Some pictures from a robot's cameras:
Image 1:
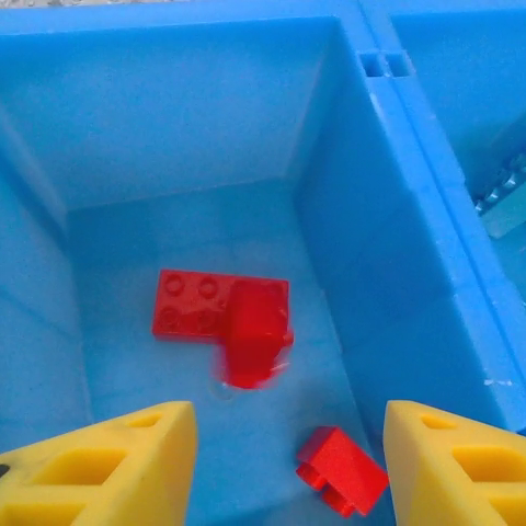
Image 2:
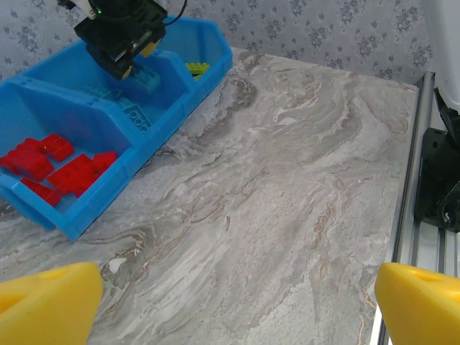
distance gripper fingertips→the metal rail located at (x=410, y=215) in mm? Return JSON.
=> {"value_mm": 378}
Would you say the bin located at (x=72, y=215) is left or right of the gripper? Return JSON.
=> {"value": "left"}
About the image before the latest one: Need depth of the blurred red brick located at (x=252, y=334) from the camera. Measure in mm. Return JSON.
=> {"value_mm": 186}
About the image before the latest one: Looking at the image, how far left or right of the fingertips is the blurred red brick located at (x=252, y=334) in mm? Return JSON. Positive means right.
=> {"right_mm": -16}
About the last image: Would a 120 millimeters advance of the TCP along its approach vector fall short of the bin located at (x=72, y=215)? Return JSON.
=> {"value": true}
